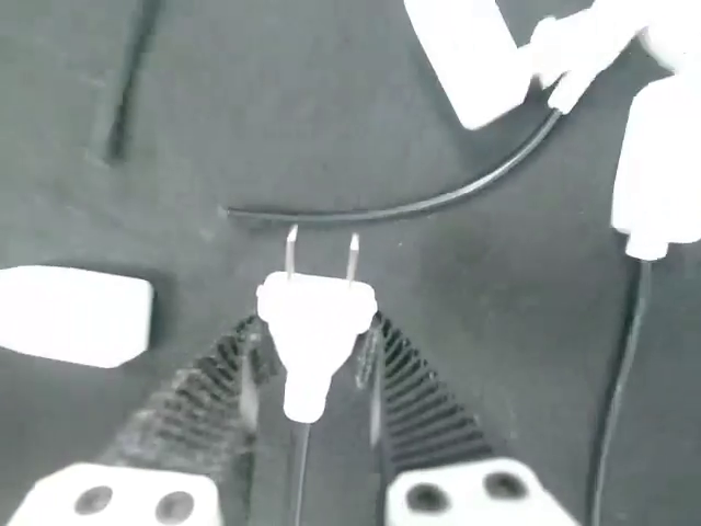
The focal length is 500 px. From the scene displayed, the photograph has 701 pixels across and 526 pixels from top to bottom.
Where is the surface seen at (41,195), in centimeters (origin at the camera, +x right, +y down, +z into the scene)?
(-11.8, -2.4, 19.5)

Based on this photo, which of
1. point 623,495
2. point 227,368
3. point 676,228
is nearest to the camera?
point 227,368

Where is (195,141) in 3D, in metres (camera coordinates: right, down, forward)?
(-0.057, -0.044, 0.190)

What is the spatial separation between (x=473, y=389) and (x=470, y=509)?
0.436 feet

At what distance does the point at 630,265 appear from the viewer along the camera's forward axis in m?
0.191

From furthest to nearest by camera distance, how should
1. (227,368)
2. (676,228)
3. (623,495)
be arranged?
1. (623,495)
2. (676,228)
3. (227,368)

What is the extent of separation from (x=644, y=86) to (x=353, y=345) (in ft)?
0.489

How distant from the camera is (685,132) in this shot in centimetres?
16.6

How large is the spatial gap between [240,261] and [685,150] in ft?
0.532

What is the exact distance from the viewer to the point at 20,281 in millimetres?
190

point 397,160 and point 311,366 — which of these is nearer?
point 311,366

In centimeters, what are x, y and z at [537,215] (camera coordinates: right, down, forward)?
(7.3, -1.6, 18.9)

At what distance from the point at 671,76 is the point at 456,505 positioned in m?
0.174

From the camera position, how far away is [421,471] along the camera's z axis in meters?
0.078

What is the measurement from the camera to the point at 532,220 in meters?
0.190

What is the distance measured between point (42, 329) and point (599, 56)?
8.64 inches

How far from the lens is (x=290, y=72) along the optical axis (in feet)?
0.609

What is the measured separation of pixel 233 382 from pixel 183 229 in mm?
109

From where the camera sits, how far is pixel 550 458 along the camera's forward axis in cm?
20.3

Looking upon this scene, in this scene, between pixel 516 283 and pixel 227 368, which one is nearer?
pixel 227 368

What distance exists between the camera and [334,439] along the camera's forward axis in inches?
8.06

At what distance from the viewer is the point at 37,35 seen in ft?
0.613

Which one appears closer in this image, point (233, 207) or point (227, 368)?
point (227, 368)
